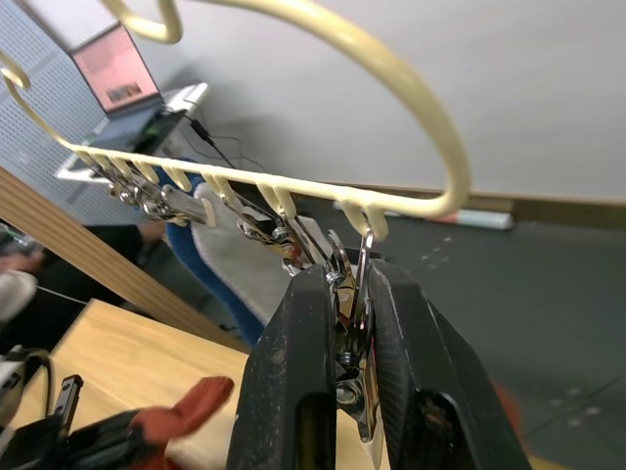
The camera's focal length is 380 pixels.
### Depth of the metal clip at [349, 324] from the viewer?
About 9.5 centimeters.

### Give me the direct distance from pixel [268, 354] to the metal clip at [349, 324].
About 3.3 centimeters.

### How far into the scene is pixel [164, 363], counting from the camera?
About 45.3 centimeters.

### What's the 3D distance pixel [316, 289] to pixel [152, 330]?
About 48.9 centimeters.

### Out of pixel [316, 289] and pixel [109, 378], which is closer in?
Pixel [316, 289].

### Depth of pixel [268, 354] from the viewer?
About 6.6 centimeters.

### Is pixel [107, 378] or is pixel [122, 291] the farther one from the camera?
Pixel [122, 291].

### What's the distance to pixel [152, 330] from the camera position?
About 50.4 centimeters.

